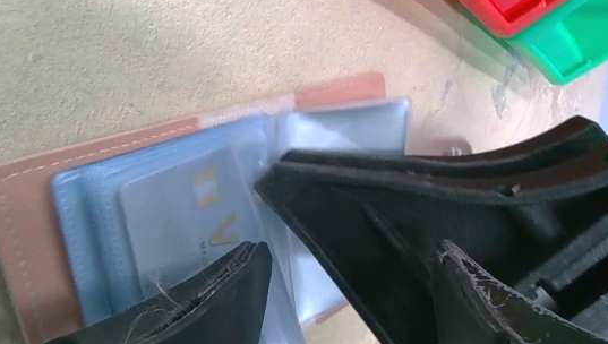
How far from the camera would you say the sleeved card at 176,222 is?
about 16.1 cm
Depth reading at the point at 180,154?
about 15.8 cm
The point at 497,302 or the point at 447,162, farther from camera?
the point at 447,162
Depth to the point at 164,323, please.
about 8.7 cm
Distance from camera to the point at 536,226: does it exceed 6 cm? True or false?
true
Depth estimate for the point at 15,329, please.
about 13.6 cm
If I'm looking through this camera, how far away is the point at 102,68?
about 13.7 cm
